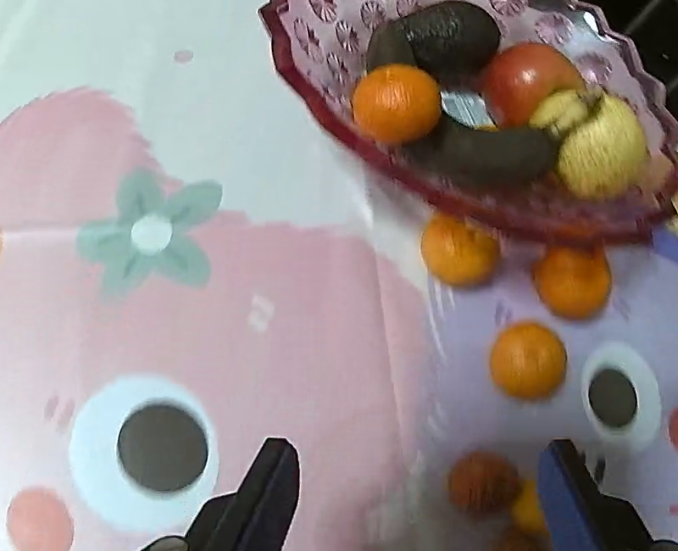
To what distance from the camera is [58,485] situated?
7.52 inches

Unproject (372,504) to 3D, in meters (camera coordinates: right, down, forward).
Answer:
(0.013, 0.102, 0.218)

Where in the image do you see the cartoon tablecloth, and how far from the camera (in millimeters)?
(161,297), 238 millimeters

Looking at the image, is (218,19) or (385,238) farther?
(218,19)

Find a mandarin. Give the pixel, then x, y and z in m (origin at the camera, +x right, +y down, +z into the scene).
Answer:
[396, 103], at (0.026, -0.084, 0.246)

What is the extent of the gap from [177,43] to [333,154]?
134 mm

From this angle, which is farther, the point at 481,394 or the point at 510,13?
the point at 510,13

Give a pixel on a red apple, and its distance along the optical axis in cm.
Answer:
(534, 80), 28.5 cm

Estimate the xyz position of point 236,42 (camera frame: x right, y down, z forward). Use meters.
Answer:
(-0.072, -0.154, 0.319)

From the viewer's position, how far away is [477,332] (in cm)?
26.7

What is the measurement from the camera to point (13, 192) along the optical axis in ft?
0.791

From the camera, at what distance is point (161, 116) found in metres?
0.281

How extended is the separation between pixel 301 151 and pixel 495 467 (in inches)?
7.73

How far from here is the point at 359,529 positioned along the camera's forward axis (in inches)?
8.36

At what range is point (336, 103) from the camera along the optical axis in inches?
10.32

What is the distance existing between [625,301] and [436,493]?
7.23 inches

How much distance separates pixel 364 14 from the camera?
0.319 meters

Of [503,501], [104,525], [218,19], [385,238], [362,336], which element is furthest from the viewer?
[218,19]

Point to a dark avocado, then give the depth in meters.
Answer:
(436, 38), 0.295 meters

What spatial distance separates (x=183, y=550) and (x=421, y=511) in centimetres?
17.0

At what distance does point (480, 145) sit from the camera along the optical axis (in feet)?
0.856
